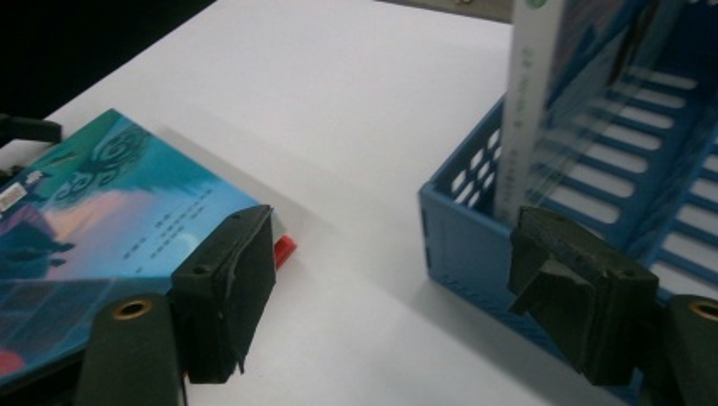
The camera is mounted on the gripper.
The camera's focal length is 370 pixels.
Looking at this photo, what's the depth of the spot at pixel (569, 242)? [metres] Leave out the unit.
0.08
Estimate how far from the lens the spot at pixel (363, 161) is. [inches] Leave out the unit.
12
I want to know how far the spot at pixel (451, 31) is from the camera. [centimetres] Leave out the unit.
38
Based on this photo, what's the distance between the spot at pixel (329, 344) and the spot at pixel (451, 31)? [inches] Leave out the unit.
13
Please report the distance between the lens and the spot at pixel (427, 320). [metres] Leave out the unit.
0.22
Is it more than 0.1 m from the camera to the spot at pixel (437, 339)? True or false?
True
